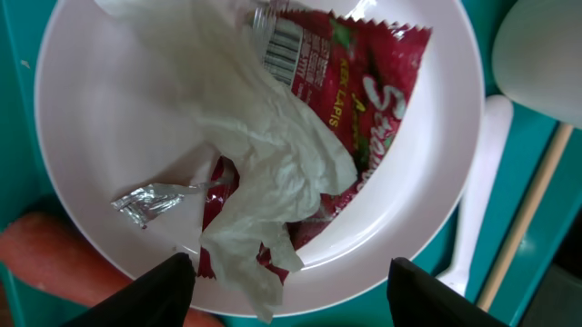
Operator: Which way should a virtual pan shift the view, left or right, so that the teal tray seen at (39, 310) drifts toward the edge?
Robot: right
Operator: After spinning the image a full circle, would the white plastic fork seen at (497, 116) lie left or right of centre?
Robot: right
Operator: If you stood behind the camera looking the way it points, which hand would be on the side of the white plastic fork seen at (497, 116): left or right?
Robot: right
